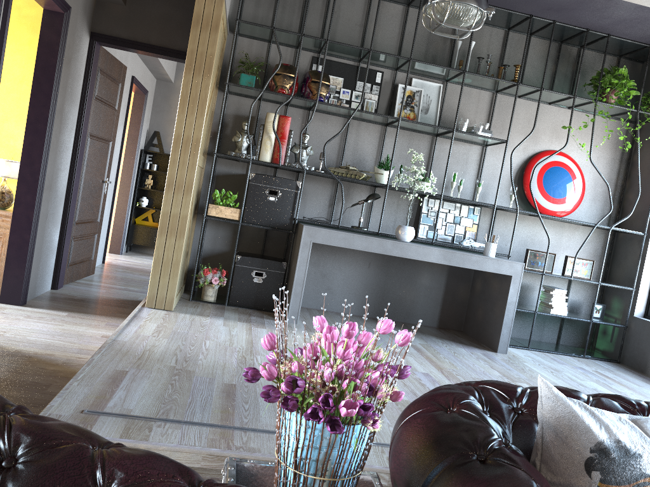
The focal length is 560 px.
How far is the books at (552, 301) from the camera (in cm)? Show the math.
Endpoints: (539, 299), (567, 302)
True size ~ 30.0 cm
Apparent size = sqrt((567 - 539)**2 + (302 - 299)**2) = 28 px
Distance = focal length * true size / apparent size = 560 * 30.0 / 28 = 600.0 cm
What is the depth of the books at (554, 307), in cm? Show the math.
Endpoints: (538, 308), (567, 309)
True size ~ 30.4 cm
Apparent size = sqrt((567 - 538)**2 + (309 - 308)**2) = 29 px
Distance = focal length * true size / apparent size = 560 * 30.4 / 29 = 587.0 cm
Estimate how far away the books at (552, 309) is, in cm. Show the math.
Endpoints: (538, 307), (567, 312)
True size ~ 31.8 cm
Apparent size = sqrt((567 - 538)**2 + (312 - 307)**2) = 29 px
Distance = focal length * true size / apparent size = 560 * 31.8 / 29 = 614.1 cm
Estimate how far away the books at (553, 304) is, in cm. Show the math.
Endpoints: (539, 303), (567, 303)
True size ~ 30.1 cm
Apparent size = 567 - 539 = 28 px
Distance = focal length * true size / apparent size = 560 * 30.1 / 28 = 602.0 cm
